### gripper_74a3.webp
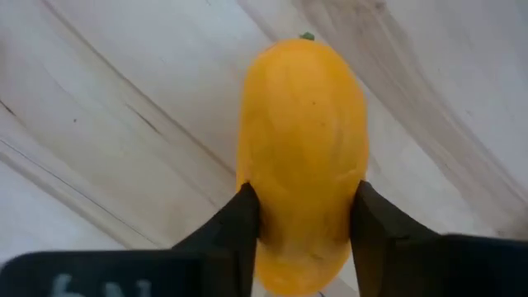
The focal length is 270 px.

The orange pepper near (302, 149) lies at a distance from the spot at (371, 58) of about seven centimetres.
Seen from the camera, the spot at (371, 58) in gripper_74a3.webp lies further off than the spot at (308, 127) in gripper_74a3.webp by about four centimetres.
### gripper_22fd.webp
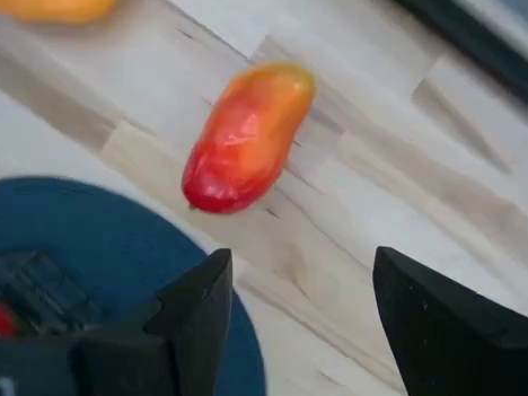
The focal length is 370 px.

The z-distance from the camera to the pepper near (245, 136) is twenty-four centimetres.
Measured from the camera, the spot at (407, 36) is twenty-eight centimetres away.
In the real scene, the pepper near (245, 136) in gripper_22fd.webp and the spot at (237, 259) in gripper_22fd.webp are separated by eleven centimetres, point to point.
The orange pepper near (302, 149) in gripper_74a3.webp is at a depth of nine centimetres.
